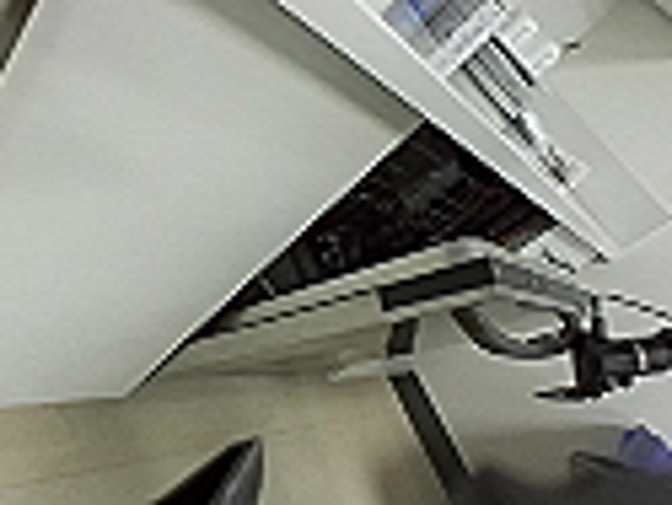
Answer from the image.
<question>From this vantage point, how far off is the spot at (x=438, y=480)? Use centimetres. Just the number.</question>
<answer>167.1</answer>
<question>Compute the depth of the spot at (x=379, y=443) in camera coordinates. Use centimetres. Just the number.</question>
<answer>156.3</answer>
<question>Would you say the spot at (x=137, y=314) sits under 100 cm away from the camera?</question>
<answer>yes</answer>
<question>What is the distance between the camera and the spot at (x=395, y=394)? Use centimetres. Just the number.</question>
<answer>181.7</answer>
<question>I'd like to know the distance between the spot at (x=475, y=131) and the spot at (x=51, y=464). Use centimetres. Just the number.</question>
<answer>89.7</answer>
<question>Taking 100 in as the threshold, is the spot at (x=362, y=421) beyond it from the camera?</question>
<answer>no</answer>
